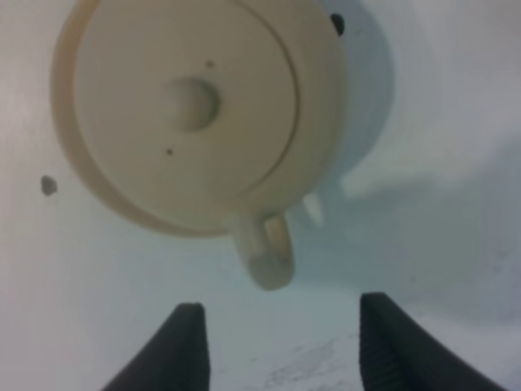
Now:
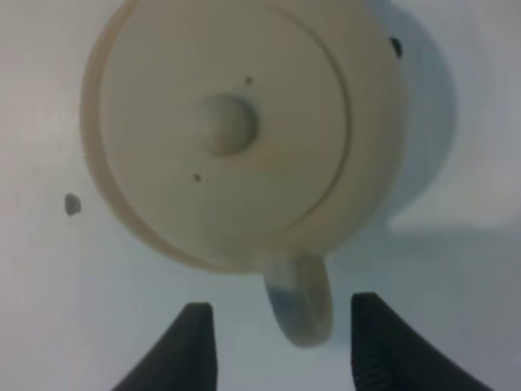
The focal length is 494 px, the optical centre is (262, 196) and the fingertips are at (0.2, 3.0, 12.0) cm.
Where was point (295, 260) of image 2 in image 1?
[258, 216]
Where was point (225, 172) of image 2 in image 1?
[195, 143]
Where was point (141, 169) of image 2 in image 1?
[117, 146]
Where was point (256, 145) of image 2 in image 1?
[218, 120]
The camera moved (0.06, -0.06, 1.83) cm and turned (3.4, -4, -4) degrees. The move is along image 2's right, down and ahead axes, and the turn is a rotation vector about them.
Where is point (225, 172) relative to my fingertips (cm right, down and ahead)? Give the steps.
Same point in image 1: (195, 143)
Lens distortion: small
With the camera's turn undone = (195, 143) rotated by (-3.4, 4, 4) degrees = (233, 169)
Disparity in x = 233 - 225 = 8 px, too small to triangulate
Depth by eye ≈ 12.7 cm
Right of the camera = (x - centre x) * depth / focal length = (225 - 262) * 12.7 / 494 = -1.0 cm
Down from the camera = (y - centre y) * depth / focal length = (172 - 196) * 12.7 / 494 = -0.6 cm
Offset = (right, down, depth) - fingertips = (-1.0, -0.6, 12.7) - (0.2, 3.0, 12.0) = (-1.2, -3.6, 0.7) cm
Between the fingers? no
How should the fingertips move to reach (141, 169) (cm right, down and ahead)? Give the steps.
Same point in image 1: (117, 146)
Lens distortion: small
With the camera's turn undone = (117, 146) rotated by (-3.4, 4, 4) degrees = (157, 168)
Disparity in x = 157 - 141 = 16 px
Pixels from centre = 157 - 262 = -105 px
Depth = (focal length * move right - pixels from centre * move ahead) / disparity = (494 * 0.06 - (-105) * 1.83) / 16 = (29.64 - (-192.15)) / 16 = 221.79 / 16 = 13.9 cm
Right of the camera = (x - centre x) * depth / focal length = (141 - 262) * 13.9 / 494 = -3.4 cm
Down from the camera = (y - centre y) * depth / focal length = (169 - 196) * 13.9 / 494 = -0.8 cm
Offset = (right, down, depth) - fingertips = (-3.4, -0.8, 13.9) - (0.2, 3.0, 12.0) = (-3.6, -3.8, 1.9) cm
Between the fingers? no
